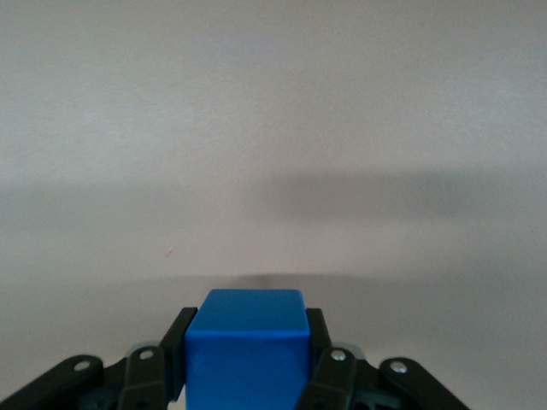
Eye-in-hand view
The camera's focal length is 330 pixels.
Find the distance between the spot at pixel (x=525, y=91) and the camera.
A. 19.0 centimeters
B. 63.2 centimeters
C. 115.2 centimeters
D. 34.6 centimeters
A

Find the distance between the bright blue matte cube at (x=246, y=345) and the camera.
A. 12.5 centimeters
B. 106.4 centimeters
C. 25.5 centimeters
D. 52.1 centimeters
A

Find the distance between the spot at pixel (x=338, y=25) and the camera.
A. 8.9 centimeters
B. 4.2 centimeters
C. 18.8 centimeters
C

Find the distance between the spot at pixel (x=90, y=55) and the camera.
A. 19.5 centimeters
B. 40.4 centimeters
A

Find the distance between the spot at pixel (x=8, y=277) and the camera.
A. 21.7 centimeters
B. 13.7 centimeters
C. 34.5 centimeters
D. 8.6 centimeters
A

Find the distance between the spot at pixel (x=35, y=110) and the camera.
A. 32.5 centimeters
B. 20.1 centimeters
B

